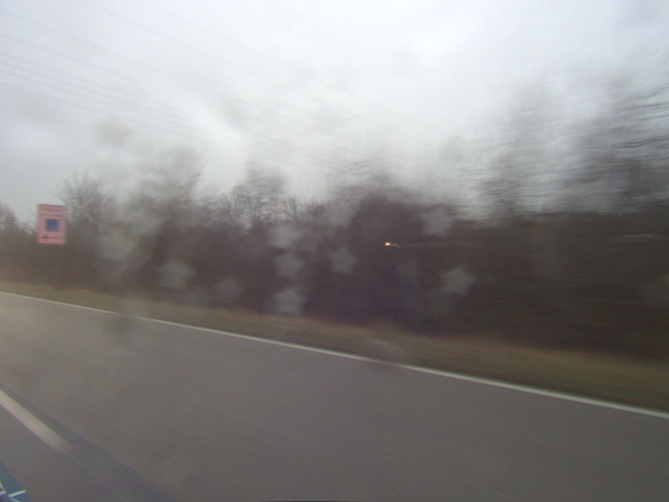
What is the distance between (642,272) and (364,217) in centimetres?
760

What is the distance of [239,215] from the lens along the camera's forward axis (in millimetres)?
21374

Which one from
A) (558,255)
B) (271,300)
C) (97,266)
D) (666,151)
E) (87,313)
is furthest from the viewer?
(97,266)

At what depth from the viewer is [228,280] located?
49.1 feet

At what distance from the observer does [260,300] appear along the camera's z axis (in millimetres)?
13618

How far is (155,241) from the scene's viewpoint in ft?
62.6

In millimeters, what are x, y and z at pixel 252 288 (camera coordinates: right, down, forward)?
(-2968, 1318, 14900)

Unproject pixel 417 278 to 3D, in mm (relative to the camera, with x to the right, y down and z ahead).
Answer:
(2551, 835, 13134)

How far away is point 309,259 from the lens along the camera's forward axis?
12979 mm

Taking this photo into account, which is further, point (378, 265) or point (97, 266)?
point (97, 266)

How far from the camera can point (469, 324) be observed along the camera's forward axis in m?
9.55

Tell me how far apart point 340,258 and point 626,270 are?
23.5 ft

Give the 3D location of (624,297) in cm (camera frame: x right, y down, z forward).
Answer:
(563, 87, 840)

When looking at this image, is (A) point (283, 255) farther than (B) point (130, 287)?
No

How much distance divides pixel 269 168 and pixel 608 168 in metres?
15.8

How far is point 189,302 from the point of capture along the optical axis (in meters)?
16.8

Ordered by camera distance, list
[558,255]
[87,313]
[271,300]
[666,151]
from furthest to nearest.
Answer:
[271,300], [87,313], [666,151], [558,255]

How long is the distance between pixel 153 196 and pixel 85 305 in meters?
8.82

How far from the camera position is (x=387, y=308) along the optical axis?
35.9 feet

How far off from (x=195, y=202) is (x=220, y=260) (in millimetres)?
3993

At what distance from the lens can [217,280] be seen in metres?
16.0

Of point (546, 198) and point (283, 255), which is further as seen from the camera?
point (283, 255)

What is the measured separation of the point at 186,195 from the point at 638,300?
1716 cm
